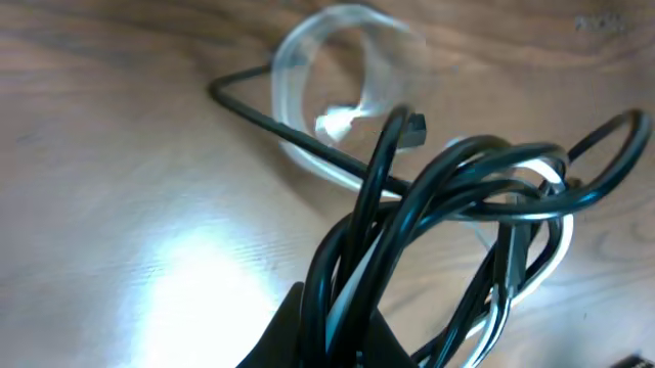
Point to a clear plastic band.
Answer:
(292, 61)

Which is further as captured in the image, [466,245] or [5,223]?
[466,245]

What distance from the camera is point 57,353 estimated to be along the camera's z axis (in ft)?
0.593

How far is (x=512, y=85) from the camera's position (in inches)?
11.44

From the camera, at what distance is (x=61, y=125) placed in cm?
16.7

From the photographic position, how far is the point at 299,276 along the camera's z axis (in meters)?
0.234

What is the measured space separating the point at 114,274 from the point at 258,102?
129 millimetres

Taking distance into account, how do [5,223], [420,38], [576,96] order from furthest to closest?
[576,96]
[420,38]
[5,223]

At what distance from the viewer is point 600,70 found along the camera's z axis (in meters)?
0.339

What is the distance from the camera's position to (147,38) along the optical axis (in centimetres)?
17.6

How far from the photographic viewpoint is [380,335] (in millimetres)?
64

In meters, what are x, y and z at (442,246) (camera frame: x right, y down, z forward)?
(0.097, 0.054, 0.285)

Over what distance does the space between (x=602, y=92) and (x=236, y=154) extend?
380mm

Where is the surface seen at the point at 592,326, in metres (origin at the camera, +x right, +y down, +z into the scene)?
(0.324, 0.176, 0.407)

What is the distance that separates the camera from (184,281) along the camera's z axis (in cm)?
20.3

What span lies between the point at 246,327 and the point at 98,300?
3.49 inches

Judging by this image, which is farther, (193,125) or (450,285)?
(450,285)

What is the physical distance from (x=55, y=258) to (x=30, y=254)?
0.035 feet
